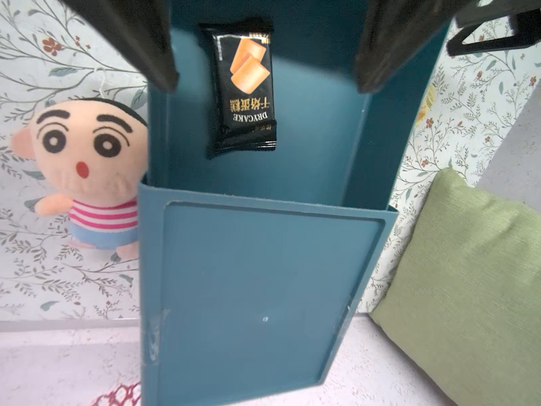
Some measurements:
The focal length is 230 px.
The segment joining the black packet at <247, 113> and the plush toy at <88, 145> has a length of 6.4 inches.
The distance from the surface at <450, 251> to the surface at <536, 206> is 10.8 inches.
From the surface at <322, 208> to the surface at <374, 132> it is 3.8 inches.
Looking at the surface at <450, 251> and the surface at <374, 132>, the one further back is the surface at <450, 251>.
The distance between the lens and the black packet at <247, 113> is 7.0 inches.
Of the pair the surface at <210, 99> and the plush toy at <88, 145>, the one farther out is the plush toy at <88, 145>.
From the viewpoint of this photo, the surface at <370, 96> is 8.3 inches away.
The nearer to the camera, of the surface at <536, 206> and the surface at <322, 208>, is the surface at <322, 208>.
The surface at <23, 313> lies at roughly 13.9 inches from the camera.
